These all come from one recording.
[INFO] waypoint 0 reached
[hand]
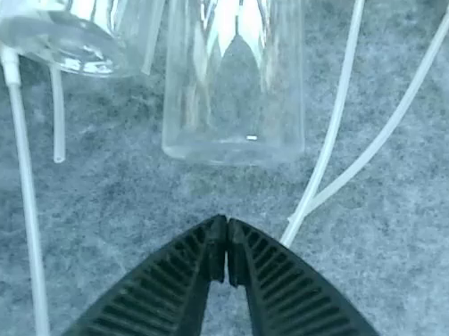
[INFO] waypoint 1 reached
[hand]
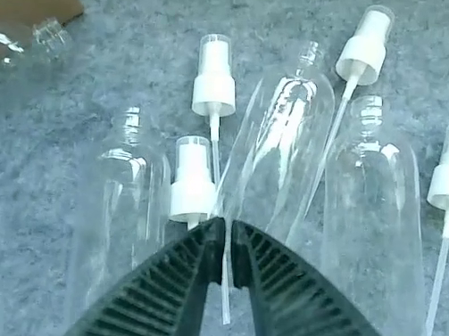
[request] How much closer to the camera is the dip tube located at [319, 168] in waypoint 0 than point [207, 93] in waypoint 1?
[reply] 0.070 m
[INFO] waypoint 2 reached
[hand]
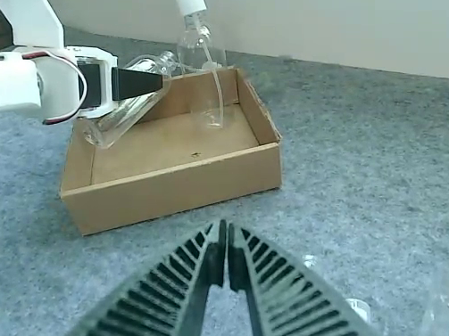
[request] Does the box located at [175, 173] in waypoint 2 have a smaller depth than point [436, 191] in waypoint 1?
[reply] no
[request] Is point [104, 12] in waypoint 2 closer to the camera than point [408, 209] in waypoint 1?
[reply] no
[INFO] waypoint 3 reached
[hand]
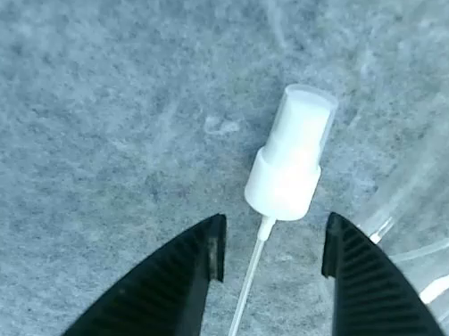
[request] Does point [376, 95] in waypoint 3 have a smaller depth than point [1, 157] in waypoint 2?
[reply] yes
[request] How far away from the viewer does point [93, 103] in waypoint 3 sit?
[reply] 0.137 m
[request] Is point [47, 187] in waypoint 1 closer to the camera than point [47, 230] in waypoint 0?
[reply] no
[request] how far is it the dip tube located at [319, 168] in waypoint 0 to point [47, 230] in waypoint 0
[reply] 0.094 m
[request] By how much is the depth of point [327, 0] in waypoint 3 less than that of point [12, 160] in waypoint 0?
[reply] 0.033 m
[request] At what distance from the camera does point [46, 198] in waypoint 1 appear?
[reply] 0.220 m
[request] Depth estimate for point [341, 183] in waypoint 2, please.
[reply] 0.303 m
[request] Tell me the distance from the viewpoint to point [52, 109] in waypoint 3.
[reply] 0.140 m
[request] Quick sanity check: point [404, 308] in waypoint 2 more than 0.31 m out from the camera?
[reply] no
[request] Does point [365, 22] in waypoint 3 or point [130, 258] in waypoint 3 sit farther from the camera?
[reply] point [130, 258] in waypoint 3
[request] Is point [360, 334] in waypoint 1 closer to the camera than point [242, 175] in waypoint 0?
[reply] yes
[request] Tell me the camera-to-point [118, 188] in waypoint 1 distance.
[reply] 0.217 m
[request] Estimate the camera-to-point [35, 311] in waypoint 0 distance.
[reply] 0.139 m
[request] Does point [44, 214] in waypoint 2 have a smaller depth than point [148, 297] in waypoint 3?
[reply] no
